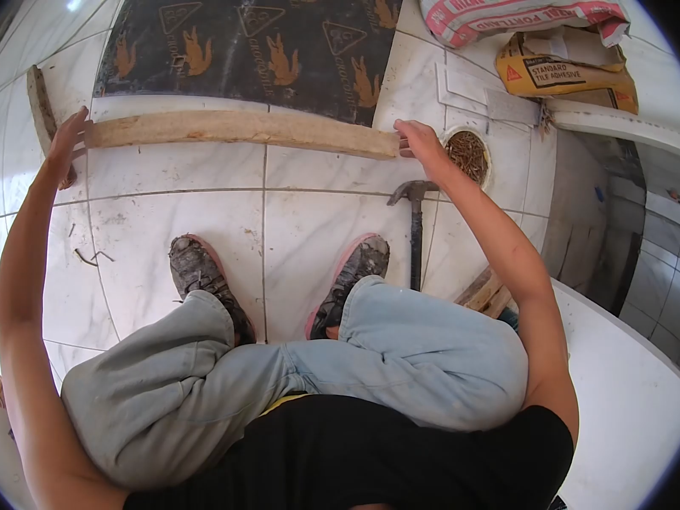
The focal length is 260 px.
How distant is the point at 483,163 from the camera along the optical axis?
0.592 meters

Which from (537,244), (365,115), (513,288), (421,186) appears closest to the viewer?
(513,288)

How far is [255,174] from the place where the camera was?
1.501 feet

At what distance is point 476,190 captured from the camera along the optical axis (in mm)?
360

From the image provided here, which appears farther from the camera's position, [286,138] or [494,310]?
[494,310]

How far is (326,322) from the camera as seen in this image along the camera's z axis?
50.6 centimetres

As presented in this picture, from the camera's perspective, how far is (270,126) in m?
0.370

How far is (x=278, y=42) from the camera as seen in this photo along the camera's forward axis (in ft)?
1.157

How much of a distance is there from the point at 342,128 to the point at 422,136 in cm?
13.6

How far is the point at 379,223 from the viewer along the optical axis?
0.572 metres

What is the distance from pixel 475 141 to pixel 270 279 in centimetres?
59.6

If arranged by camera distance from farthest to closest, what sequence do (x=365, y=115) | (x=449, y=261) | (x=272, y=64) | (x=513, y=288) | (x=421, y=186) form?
(x=449, y=261)
(x=421, y=186)
(x=365, y=115)
(x=272, y=64)
(x=513, y=288)

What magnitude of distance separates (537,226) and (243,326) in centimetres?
102.3

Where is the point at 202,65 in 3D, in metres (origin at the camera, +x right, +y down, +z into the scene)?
(-0.242, -0.345, 0.333)

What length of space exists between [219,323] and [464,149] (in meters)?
0.641

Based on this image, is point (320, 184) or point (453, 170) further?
point (320, 184)

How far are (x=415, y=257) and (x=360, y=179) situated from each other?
229 millimetres

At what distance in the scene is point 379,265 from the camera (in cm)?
55.2

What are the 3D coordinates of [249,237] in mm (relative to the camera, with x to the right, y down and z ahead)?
(-177, -34, 495)

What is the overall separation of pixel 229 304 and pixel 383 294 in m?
0.264

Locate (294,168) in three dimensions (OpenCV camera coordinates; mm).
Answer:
(-84, -163, 471)

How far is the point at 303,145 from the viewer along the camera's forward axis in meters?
0.409

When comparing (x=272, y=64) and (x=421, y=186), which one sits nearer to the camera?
(x=272, y=64)
